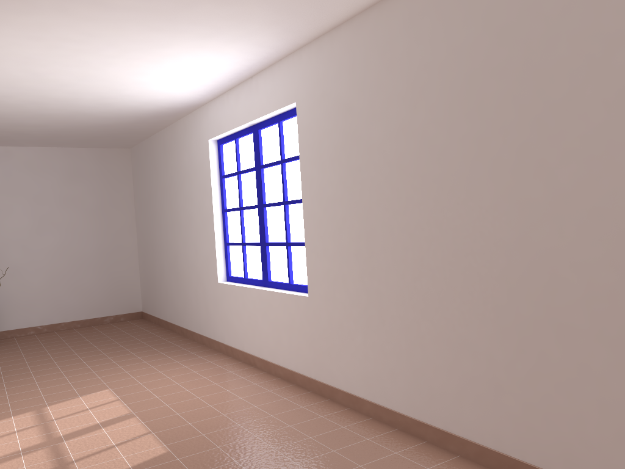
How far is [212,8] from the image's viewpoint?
10.0ft

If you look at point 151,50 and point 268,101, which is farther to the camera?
point 268,101

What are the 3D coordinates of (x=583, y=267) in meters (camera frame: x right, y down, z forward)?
(1.09, 0.13, 2.19)

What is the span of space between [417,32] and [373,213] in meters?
1.05

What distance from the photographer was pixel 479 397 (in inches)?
106

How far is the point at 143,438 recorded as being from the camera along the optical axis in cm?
332

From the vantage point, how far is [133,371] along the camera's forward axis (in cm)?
494

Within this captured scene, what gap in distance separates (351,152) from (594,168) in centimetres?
159

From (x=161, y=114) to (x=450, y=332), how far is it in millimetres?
4138

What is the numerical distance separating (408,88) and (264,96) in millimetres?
1693

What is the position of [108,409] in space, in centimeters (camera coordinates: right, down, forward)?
(-147, 126, 391)

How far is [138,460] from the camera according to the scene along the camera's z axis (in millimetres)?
3008

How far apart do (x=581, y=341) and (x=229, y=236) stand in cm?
385

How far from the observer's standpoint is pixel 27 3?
9.31 feet

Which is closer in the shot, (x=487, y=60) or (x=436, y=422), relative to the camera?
(x=487, y=60)

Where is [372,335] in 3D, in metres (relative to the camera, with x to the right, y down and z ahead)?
(0.37, 0.63, 3.38)

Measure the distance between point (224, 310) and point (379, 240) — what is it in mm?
2548

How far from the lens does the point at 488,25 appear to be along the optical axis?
2496 millimetres

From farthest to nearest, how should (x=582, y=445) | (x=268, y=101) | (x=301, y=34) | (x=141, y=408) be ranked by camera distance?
(x=268, y=101)
(x=141, y=408)
(x=301, y=34)
(x=582, y=445)

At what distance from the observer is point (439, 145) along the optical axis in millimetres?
2799

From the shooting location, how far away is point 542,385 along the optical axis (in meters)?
2.38

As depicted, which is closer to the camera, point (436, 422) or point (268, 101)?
point (436, 422)

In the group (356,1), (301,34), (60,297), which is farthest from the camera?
(60,297)
